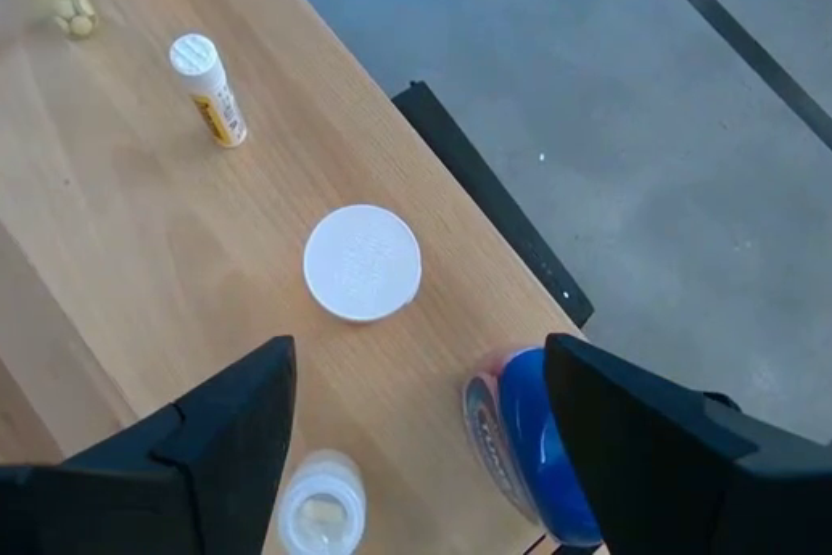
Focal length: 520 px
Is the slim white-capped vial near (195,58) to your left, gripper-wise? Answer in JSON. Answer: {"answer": true}
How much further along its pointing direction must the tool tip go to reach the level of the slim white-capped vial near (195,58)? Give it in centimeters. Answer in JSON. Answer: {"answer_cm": 12.3}
